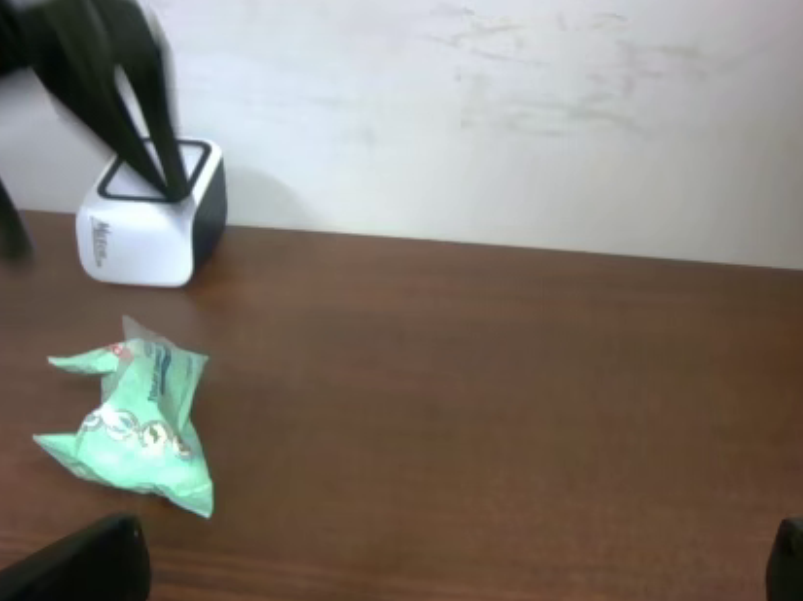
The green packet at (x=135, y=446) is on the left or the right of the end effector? Going by the photo, left.
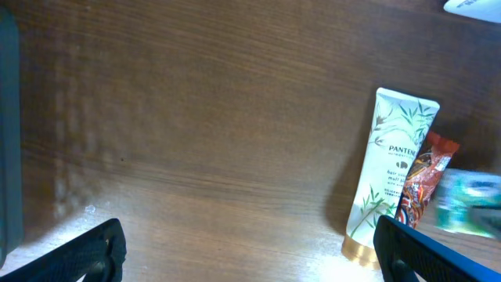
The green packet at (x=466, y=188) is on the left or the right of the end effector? Going by the photo, right.
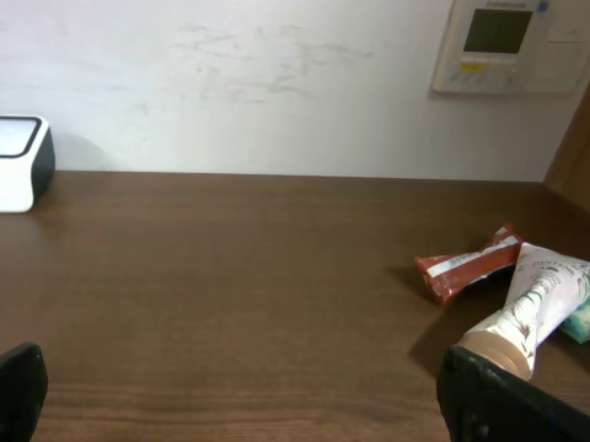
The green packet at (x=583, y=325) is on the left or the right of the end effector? Going by the photo, right.
